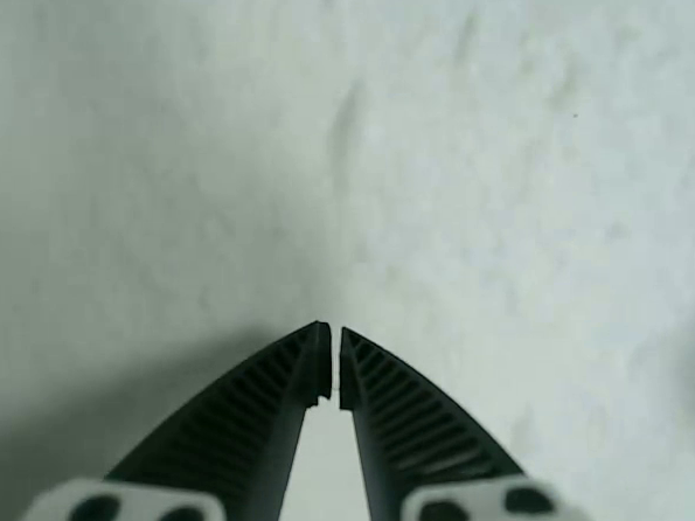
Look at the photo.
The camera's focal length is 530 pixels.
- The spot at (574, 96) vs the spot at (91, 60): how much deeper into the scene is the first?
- Roughly 0.8 inches
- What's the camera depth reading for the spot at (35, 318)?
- Roughly 4.9 inches
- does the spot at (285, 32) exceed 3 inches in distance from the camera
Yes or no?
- Yes
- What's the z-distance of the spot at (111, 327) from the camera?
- Roughly 5.0 inches
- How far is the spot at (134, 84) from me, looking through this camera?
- Roughly 5.1 inches
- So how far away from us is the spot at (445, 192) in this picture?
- Roughly 5.6 inches
